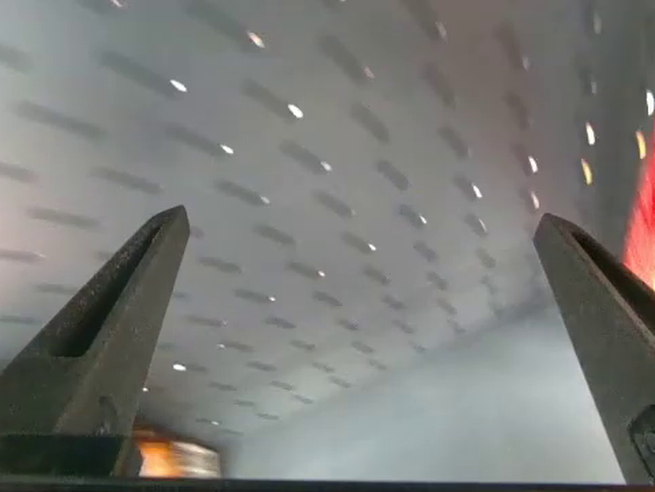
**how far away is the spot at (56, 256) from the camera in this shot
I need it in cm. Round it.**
15 cm from the camera.

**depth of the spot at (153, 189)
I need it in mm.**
143 mm, roughly.

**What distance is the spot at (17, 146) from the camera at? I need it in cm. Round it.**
I'd say 13 cm.

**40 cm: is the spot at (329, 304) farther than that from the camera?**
No

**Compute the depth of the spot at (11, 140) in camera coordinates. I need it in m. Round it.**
Depth: 0.12 m.

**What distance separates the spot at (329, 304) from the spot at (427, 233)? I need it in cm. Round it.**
Straight line: 6 cm.

